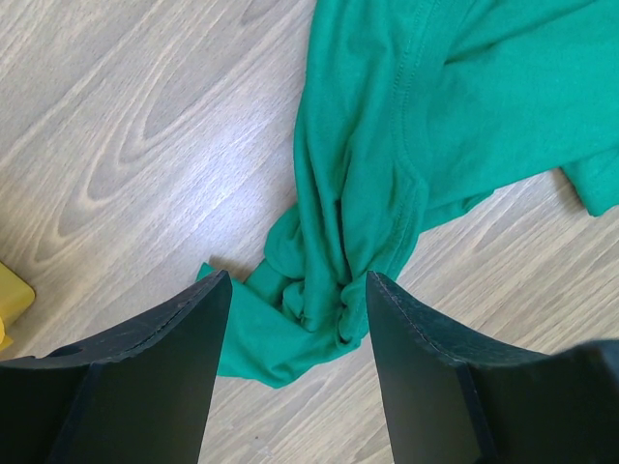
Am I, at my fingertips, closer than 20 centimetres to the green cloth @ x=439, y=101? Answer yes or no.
yes
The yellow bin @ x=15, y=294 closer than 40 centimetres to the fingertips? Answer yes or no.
yes
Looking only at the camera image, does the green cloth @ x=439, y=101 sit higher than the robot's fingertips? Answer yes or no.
yes
